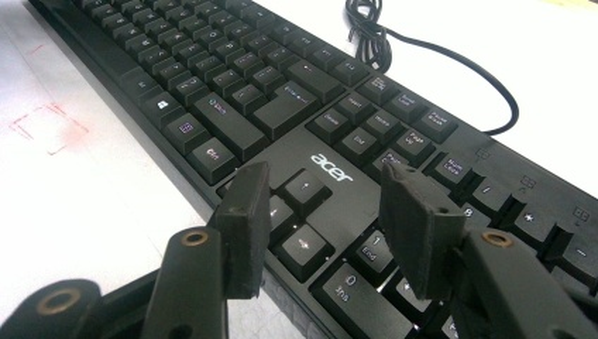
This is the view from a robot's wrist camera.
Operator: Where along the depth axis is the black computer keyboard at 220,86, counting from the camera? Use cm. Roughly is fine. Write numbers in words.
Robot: seventeen centimetres
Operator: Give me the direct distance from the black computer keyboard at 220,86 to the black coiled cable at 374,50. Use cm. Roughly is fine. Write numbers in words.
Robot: twelve centimetres
